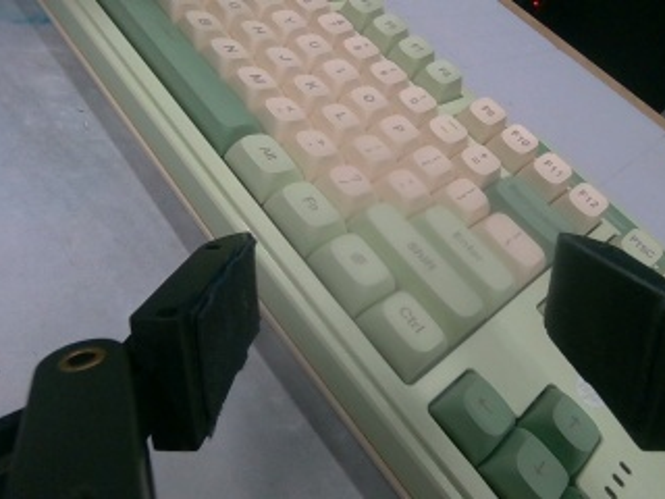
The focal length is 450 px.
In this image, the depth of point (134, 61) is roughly 169 millimeters.
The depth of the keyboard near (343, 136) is 167 millimeters.
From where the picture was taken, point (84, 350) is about 70 millimeters away.
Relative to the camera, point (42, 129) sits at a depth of 165 millimeters.
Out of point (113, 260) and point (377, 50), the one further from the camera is point (377, 50).
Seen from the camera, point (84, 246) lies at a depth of 142 millimeters.
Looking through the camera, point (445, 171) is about 168 millimeters away.
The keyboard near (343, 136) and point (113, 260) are 87 millimeters apart.
